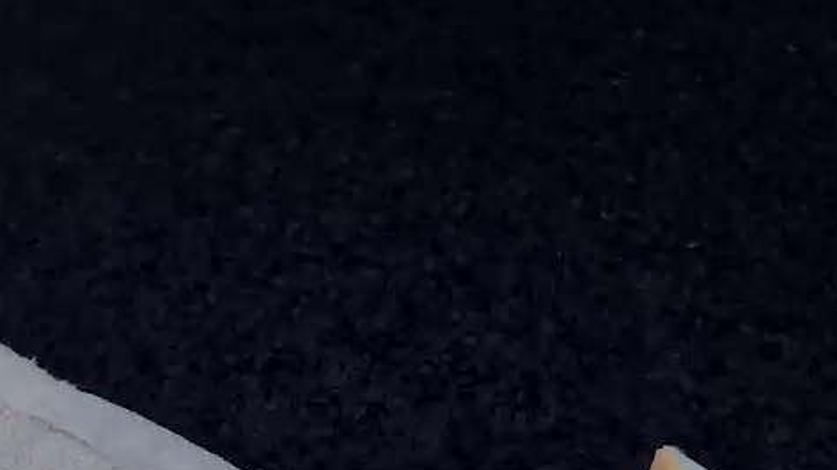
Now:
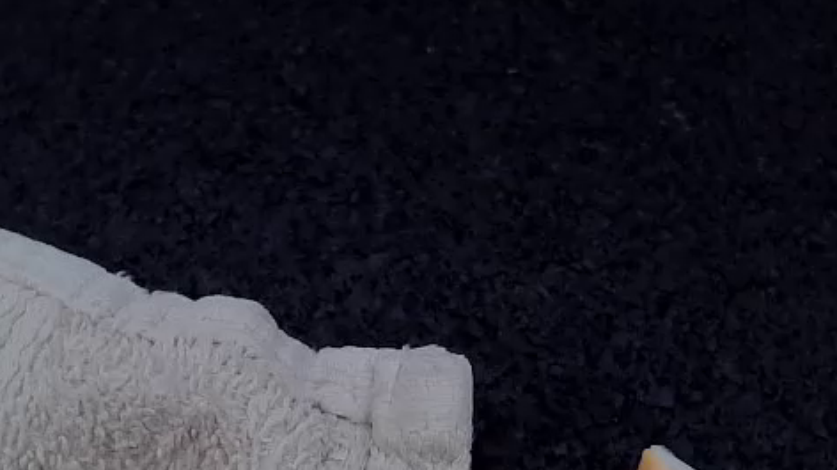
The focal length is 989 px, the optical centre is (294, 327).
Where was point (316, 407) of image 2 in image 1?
out of view
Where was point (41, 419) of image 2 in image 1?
out of view
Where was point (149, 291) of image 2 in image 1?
out of view
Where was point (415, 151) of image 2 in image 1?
[587, 342]
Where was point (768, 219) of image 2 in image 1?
out of view
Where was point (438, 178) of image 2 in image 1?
[612, 376]
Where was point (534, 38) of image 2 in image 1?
[714, 202]
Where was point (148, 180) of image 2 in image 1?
[288, 360]
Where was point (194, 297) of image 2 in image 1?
out of view
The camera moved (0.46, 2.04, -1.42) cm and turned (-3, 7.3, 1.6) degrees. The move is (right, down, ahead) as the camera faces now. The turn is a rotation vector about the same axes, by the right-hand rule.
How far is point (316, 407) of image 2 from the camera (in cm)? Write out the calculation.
In image 1: out of view, so can't triangulate
Depth: about 12.2 cm
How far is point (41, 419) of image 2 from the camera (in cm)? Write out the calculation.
In image 1: out of view, so can't triangulate
Depth: about 12.4 cm
